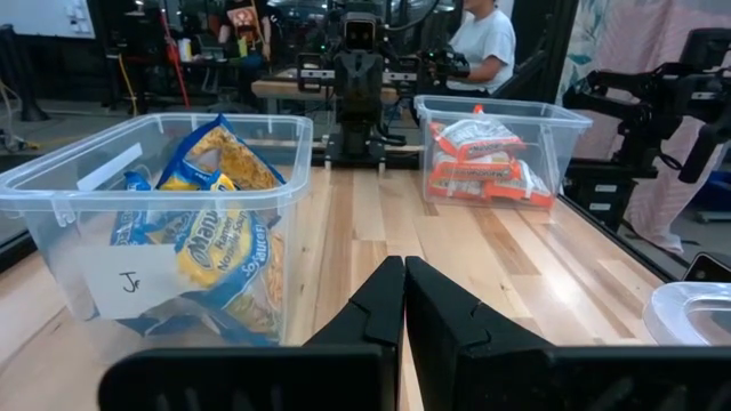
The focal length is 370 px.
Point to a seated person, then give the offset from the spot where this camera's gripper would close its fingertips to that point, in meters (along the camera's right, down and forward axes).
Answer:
(486, 40), offset (0.678, -1.008, 2.053)

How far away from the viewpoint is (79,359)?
296 mm

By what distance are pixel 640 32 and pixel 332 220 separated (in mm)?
3546

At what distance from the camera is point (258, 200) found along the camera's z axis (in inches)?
8.89

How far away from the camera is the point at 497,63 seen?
2.170 metres

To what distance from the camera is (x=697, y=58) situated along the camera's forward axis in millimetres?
647

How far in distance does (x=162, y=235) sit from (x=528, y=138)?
520 millimetres

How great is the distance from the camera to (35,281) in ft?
1.251

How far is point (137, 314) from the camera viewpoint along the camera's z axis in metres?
0.269

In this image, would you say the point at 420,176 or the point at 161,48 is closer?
the point at 420,176

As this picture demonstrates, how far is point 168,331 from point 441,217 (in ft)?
1.357

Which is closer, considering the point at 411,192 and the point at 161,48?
the point at 411,192

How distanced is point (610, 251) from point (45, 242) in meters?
0.615

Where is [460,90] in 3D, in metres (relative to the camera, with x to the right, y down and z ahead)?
(0.561, -0.720, 2.253)

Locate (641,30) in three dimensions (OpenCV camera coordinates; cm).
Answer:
(216.6, -141.9, 290.9)

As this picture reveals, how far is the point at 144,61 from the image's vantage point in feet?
13.960

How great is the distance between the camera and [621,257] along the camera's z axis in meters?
0.500
